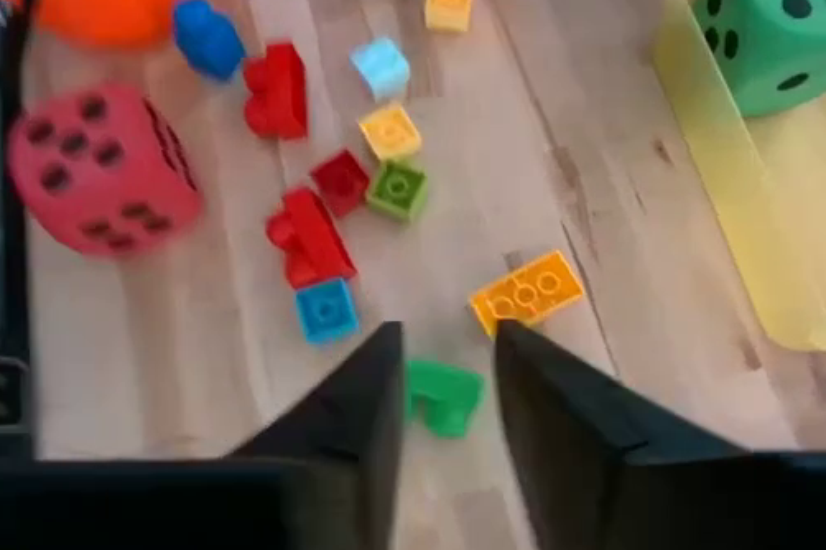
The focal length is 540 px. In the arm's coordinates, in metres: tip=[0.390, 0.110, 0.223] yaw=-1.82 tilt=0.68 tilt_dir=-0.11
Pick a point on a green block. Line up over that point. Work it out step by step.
Green block: at (445, 396)
Where the gripper would land: (468, 404)
Error right in the picture: about -0.012 m
Error up in the picture: about 0.004 m
Picture right, in the arm's axes = (cos(yaw), sin(yaw)) = (cos(-1.82), sin(-1.82)) = (-0.247, -0.969)
Picture up, in the arm's axes = (-sin(yaw), cos(yaw)) = (0.969, -0.247)
Move = error right * picture right + error up * picture up = -0.012 * (-0.247, -0.969) + 0.004 * (0.969, -0.247) = (0.007, 0.011) m
New position = tip + move = (0.390, 0.110) + (0.007, 0.011) = (0.397, 0.121) m
Length of the move = sqrt(0.007^2 + 0.011^2) = 0.013 m
Already lined up (within 0.02 m)? 0.013 < 0.02, so yes
